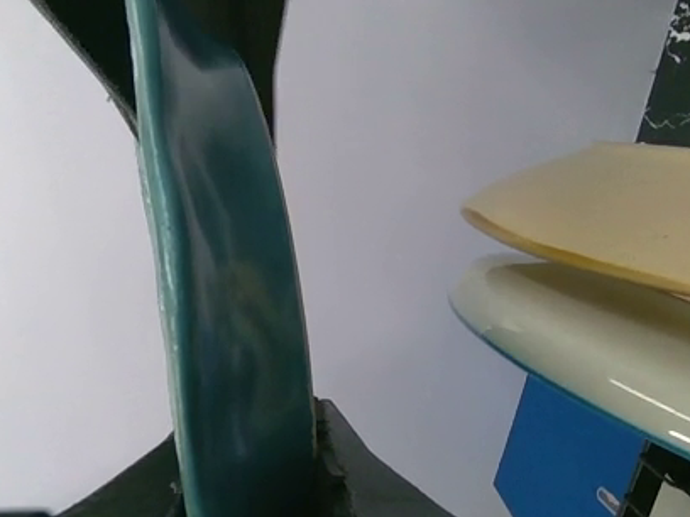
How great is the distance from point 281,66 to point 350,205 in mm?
171

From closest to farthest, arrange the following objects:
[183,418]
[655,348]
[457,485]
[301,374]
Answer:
[183,418] < [301,374] < [655,348] < [457,485]

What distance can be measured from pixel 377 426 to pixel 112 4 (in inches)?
28.97

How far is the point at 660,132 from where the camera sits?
774mm

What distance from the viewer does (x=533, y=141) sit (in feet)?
2.61

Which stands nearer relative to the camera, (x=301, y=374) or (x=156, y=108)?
(x=156, y=108)

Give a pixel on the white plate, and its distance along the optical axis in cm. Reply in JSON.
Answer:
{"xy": [619, 374], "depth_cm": 14.4}

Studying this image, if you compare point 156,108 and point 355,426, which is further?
point 355,426

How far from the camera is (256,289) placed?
0.10 metres

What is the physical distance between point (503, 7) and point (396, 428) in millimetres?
508

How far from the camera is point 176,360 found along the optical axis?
0.08m

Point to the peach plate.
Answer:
[657, 220]

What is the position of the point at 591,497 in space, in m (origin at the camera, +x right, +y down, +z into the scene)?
(0.234, 0.229, 0.633)

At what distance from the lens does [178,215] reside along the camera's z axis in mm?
79

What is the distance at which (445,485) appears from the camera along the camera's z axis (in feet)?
2.84

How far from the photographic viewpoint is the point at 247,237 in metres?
0.10

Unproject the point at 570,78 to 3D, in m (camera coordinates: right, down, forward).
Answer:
(0.254, -0.203, 0.790)

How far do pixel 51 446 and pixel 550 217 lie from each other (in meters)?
0.75

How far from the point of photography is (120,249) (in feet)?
2.38
